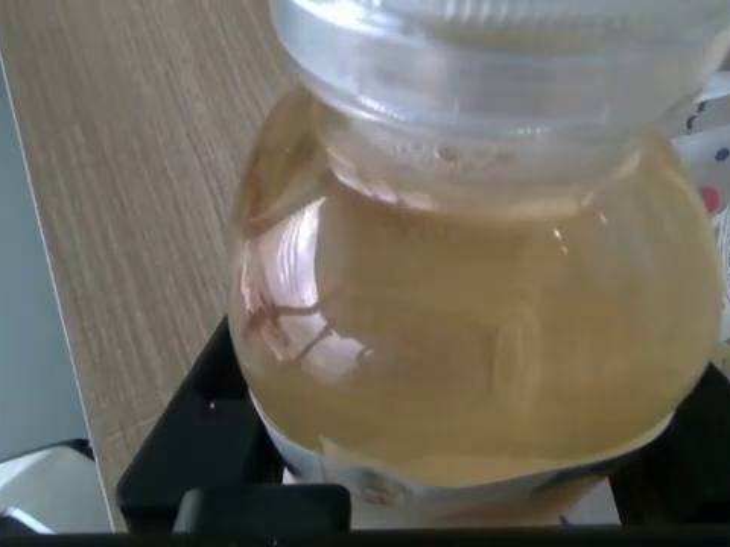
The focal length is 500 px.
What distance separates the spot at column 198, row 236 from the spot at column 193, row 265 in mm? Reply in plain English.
About 13 millimeters apart.
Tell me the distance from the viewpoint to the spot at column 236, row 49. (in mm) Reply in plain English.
I'd estimate 247 millimeters.
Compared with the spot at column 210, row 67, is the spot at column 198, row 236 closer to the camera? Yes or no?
Yes
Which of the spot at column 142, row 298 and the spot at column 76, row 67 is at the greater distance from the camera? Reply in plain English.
The spot at column 76, row 67, I'd say.
